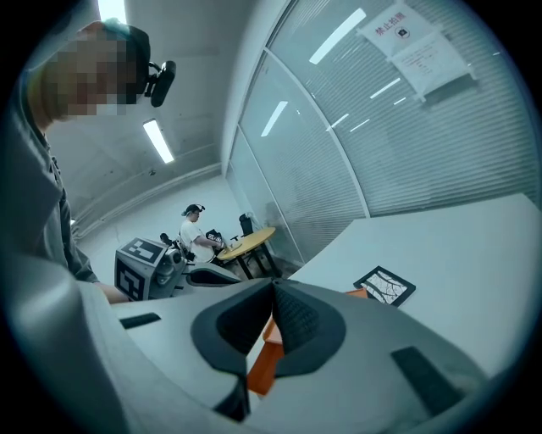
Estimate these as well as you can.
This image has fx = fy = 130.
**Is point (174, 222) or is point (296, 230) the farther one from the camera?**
Point (174, 222) is more distant.

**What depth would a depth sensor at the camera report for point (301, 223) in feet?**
Approximately 4.8 feet.

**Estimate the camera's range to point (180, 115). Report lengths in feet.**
It's 6.5 feet away.

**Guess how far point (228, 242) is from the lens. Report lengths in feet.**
11.6 feet, roughly.

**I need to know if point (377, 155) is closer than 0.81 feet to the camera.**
no

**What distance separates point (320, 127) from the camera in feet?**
About 2.4 feet from the camera.

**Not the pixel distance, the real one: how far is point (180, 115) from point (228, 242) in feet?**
My estimate is 11.1 feet.

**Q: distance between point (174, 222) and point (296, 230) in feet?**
Somewhere around 11.0 feet.

